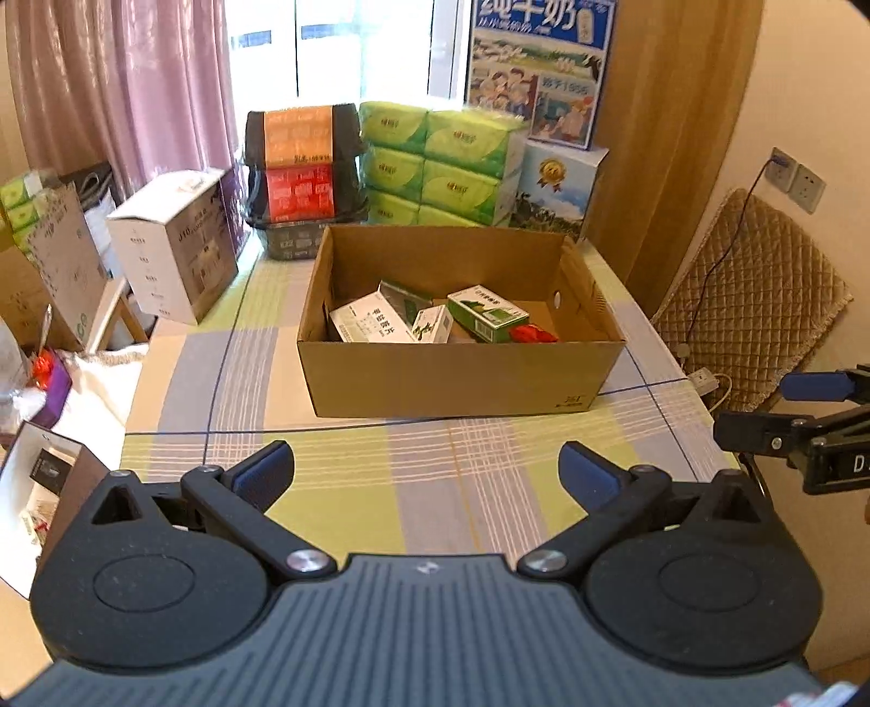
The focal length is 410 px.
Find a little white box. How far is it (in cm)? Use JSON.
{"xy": [432, 324], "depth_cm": 49.3}
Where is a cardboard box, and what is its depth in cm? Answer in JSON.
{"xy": [463, 374], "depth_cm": 40.8}
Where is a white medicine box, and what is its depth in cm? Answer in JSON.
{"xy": [367, 323], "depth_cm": 47.1}
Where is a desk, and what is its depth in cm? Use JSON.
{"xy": [435, 489], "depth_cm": 40.9}
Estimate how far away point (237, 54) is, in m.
1.085
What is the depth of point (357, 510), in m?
0.386
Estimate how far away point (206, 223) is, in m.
0.501
